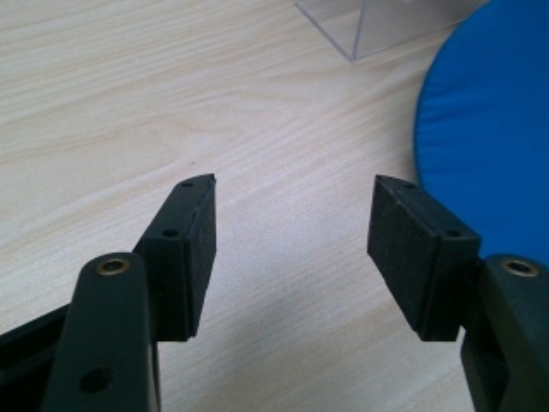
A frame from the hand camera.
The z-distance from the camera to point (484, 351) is 0.07 m.
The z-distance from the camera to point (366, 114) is 0.18 m.
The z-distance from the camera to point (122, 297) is 0.06 m.
